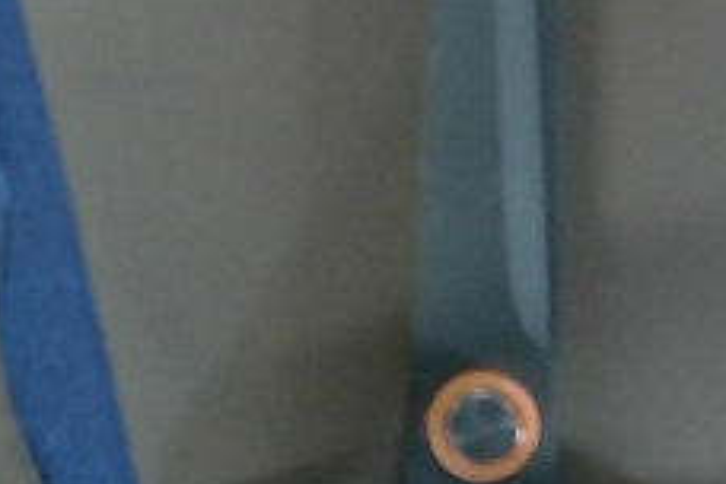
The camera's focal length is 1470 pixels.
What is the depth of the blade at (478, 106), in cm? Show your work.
Actual size ≈ 1.2 cm
Opposite edges: (428, 106), (552, 106)
Size in pixels = 552 − 428 = 124 px
Distance = focal length × actual size ÷ size in pixels = 1470 × 1.2 ÷ 124 = 14.2 cm
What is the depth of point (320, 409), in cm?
15.2
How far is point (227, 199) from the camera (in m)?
0.15
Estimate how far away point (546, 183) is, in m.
0.14
